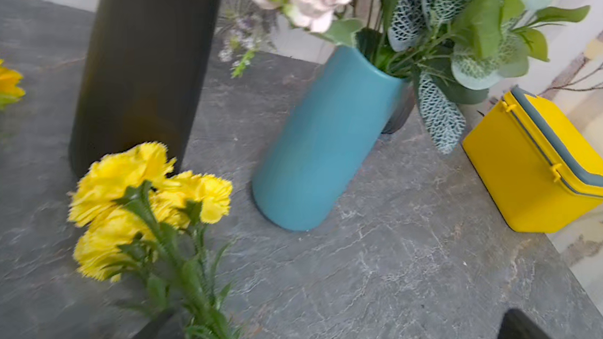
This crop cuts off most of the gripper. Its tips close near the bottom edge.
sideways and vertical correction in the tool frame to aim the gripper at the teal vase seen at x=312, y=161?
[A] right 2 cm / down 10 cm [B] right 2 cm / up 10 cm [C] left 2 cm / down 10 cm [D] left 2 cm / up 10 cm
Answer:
[C] left 2 cm / down 10 cm
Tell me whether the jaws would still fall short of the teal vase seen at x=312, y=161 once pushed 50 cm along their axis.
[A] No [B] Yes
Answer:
[A] No
